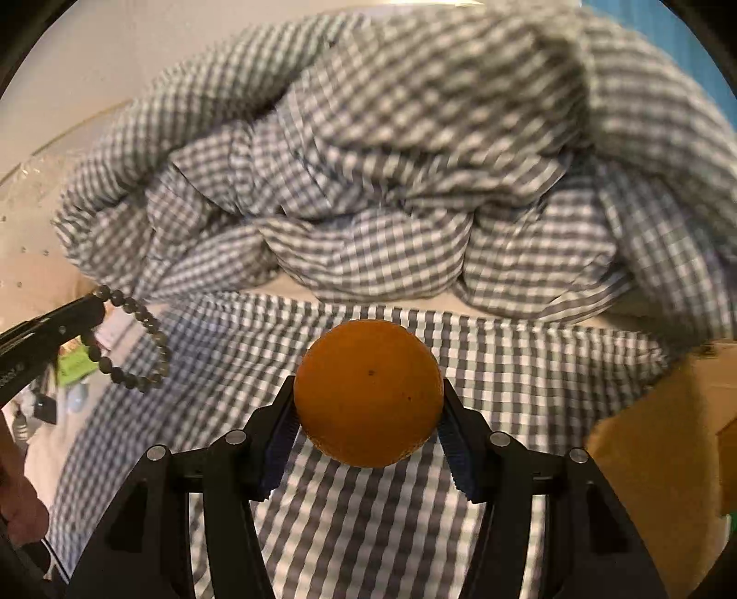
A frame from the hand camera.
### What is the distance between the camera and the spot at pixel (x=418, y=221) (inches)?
Around 11.4in

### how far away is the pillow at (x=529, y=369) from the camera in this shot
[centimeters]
Around 24.4cm

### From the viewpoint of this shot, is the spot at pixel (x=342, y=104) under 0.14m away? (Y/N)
N

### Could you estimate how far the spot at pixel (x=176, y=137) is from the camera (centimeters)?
Around 25.6cm

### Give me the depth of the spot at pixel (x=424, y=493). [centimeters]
Around 18.9cm

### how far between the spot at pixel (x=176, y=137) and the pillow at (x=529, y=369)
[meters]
Around 0.497m

